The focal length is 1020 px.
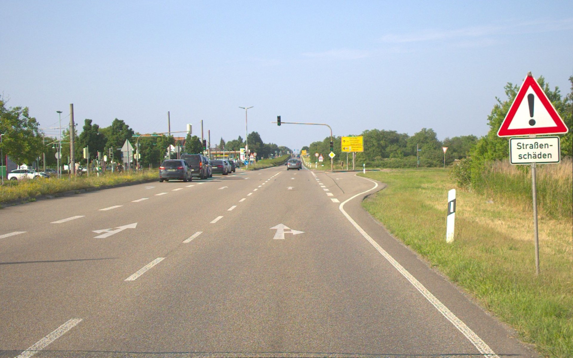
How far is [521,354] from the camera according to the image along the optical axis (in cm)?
806

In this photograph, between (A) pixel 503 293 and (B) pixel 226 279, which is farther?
(B) pixel 226 279

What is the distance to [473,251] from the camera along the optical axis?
49.8 ft

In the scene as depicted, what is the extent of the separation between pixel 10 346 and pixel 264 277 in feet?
17.2

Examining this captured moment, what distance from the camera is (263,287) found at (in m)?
11.9

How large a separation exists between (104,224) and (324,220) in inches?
214

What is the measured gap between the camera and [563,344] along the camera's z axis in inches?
311

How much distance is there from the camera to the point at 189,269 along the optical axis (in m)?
13.8

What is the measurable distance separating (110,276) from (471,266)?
462 cm

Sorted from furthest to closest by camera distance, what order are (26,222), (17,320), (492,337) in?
(26,222) → (17,320) → (492,337)

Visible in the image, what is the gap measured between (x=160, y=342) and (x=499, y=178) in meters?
30.5

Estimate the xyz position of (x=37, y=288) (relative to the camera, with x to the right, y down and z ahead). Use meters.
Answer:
(-2.85, 1.30, 11.79)

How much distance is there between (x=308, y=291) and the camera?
11.6m

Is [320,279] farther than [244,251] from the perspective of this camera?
No

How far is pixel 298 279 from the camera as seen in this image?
12.8 metres

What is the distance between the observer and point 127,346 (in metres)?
8.22

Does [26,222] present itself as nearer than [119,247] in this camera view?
No

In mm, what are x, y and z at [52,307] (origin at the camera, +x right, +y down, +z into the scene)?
(-2349, 1321, 10325)

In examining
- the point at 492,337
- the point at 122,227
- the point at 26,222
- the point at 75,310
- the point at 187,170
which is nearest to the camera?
the point at 492,337

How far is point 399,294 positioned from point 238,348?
3.75 meters

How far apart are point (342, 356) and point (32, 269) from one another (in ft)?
22.8

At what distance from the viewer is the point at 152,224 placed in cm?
2315

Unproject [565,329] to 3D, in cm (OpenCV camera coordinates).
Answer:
(232, 126, 843)
